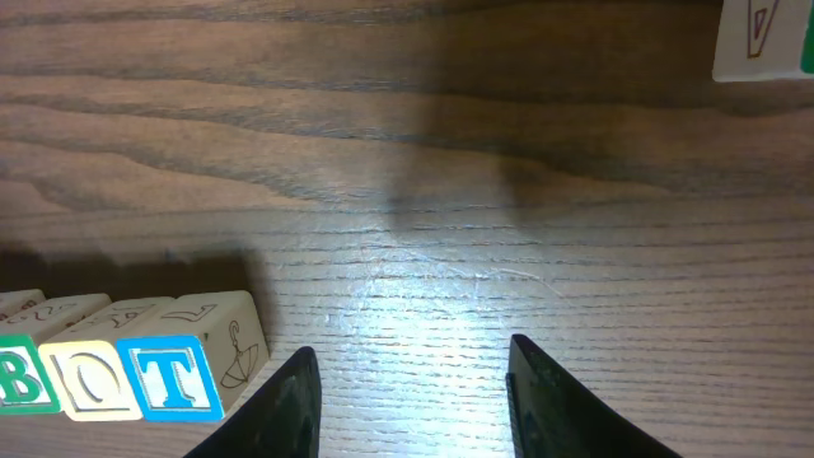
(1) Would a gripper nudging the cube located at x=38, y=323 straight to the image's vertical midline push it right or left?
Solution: Right.
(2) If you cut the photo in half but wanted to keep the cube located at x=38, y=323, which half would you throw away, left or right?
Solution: Right.
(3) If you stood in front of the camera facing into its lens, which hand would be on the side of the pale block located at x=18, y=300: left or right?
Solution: Right.
